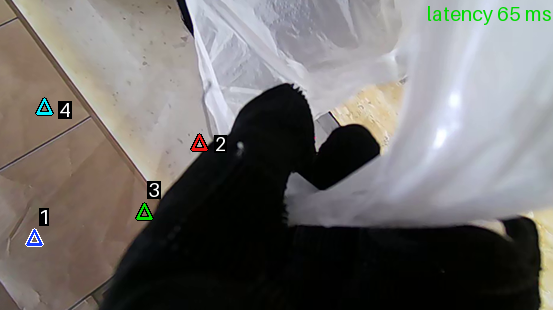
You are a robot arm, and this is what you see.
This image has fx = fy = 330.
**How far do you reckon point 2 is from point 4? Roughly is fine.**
About 25 centimeters

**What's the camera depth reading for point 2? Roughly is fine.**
About 56 centimeters

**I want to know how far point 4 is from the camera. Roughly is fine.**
About 53 centimeters

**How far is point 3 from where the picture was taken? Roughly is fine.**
About 51 centimeters

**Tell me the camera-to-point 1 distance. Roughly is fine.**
About 47 centimeters

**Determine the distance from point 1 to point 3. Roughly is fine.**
About 15 centimeters

